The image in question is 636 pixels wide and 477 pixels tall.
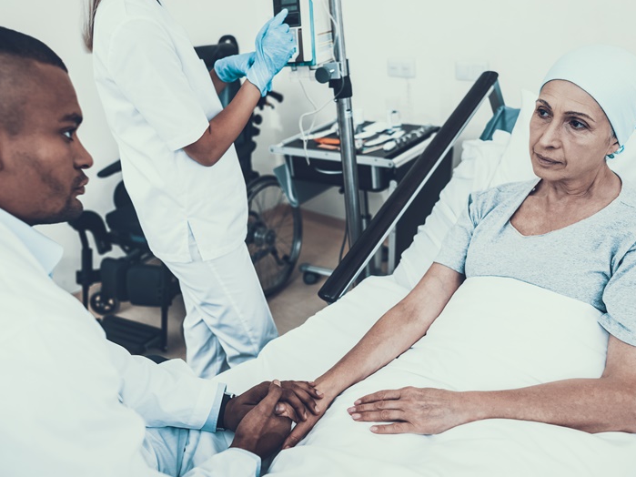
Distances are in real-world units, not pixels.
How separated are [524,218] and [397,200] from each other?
37 centimetres

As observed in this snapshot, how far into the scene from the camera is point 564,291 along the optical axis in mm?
1155

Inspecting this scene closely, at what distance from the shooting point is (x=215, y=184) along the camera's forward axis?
60.7 inches

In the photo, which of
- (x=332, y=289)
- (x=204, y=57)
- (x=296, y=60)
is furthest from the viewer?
(x=204, y=57)

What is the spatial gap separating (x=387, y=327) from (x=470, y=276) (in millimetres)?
234

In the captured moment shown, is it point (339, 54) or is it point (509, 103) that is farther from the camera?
point (509, 103)

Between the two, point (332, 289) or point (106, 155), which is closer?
point (332, 289)

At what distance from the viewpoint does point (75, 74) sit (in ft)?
8.63

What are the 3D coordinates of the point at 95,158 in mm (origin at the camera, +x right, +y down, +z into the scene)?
(-1140, -409, 2764)

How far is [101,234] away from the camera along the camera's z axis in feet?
7.93

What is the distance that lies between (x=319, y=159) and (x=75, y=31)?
4.53ft

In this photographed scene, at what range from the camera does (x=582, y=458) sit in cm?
92

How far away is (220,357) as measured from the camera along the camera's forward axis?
6.08 feet

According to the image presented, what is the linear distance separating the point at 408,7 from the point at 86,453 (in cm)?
232

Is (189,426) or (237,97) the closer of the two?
(189,426)

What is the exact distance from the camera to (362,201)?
9.69 ft

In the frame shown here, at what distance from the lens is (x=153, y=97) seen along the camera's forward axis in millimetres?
1316

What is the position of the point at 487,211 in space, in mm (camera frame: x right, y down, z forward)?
(417, -67, 1353)

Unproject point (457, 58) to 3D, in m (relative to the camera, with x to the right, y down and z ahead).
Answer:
(0.61, -0.78, 2.38)

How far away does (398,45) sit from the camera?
2546 mm

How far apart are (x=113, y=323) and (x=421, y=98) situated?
1.78 metres

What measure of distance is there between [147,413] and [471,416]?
23.9 inches

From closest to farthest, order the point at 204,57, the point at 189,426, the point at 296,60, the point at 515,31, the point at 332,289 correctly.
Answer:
the point at 189,426 → the point at 332,289 → the point at 296,60 → the point at 515,31 → the point at 204,57
